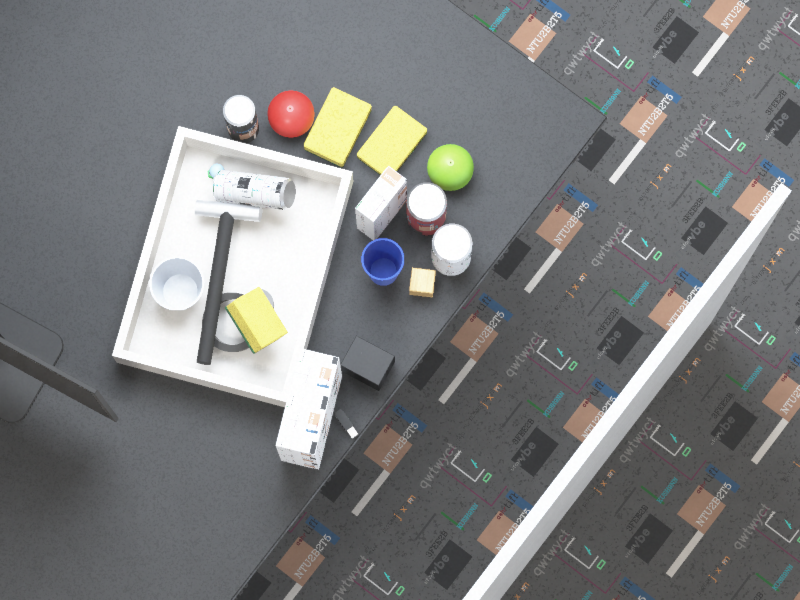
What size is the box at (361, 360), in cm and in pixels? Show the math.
Actual size ≈ 7.4 cm
Opposite edges: (347, 352), (387, 374)
Apparent size = sqrt((387 - 347)^2 + (374 - 352)^2) = 46 px
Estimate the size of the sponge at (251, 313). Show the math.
Actual size ≈ 9.2 cm
Opposite edges: (241, 296), (271, 343)
Apparent size = sqrt((271 - 241)^2 + (343 - 296)^2) = 56 px
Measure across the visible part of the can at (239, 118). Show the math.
Actual size ≈ 5.1 cm
Opposite edges: (226, 122), (256, 115)
Apparent size = sqrt((256 - 226)^2 + (122 - 115)^2) = 31 px
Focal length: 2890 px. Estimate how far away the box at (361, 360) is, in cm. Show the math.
Depth = focal length * actual size / apparent size = 2890 * 7.4 / 46 = 464.9 cm
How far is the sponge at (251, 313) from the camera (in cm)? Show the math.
Depth = focal length * actual size / apparent size = 2890 * 9.2 / 56 = 474.8 cm
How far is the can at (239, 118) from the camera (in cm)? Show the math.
Depth = focal length * actual size / apparent size = 2890 * 5.1 / 31 = 475.5 cm
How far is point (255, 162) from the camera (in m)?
4.86
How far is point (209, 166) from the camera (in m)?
4.87
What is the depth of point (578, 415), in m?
5.75
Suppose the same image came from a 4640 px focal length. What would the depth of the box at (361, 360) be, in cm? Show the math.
Depth = focal length * actual size / apparent size = 4640 * 7.4 / 46 = 746.4 cm
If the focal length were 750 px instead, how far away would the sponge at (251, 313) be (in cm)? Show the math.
Depth = focal length * actual size / apparent size = 750 * 9.2 / 56 = 123.2 cm
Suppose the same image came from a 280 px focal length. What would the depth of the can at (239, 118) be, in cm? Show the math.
Depth = focal length * actual size / apparent size = 280 * 5.1 / 31 = 46.1 cm
